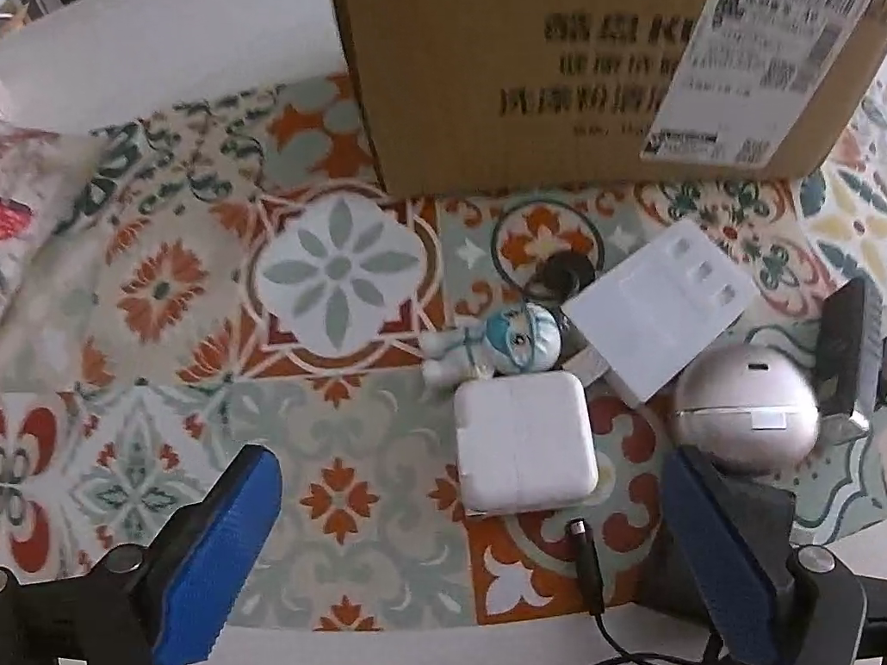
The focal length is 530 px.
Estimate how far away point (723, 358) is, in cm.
18.0
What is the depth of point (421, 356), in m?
0.211
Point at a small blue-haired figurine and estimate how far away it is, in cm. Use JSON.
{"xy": [511, 340], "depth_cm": 18.7}
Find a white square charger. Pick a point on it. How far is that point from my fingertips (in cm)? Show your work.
Where the fingertips would meet: pixel (468, 447), depth ≈ 13.1 cm
White square charger: pixel (528, 444), depth ≈ 16.5 cm
Forward = object depth − fingertip depth = 16.5 − 13.1 = 3.4 cm
Right of the fingertips ≈ 1.9 cm
Down from the fingertips ≈ 0.8 cm
Straight-line distance = √(forward² + right² + down²) = √(3.4² + 1.9² + 0.8²) = 4.0 cm
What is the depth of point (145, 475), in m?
0.188
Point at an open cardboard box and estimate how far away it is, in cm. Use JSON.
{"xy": [562, 9], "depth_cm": 15.4}
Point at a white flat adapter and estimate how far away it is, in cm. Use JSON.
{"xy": [657, 310], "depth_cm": 19.7}
